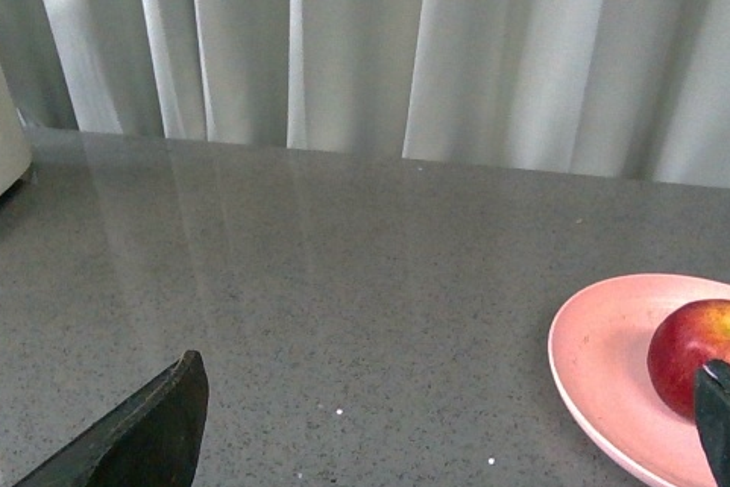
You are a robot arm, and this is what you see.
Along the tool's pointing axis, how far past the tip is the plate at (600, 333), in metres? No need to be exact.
I'd say 0.29 metres.
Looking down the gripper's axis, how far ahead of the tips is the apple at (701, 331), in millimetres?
Still 224 millimetres.
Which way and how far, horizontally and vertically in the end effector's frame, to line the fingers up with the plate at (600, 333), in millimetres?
Go 154 millimetres to the right and 218 millimetres down.
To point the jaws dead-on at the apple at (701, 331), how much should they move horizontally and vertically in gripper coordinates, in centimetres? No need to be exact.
The alignment correction needed for the apple at (701, 331) in the gripper frame is 19 centimetres to the right and 16 centimetres down.
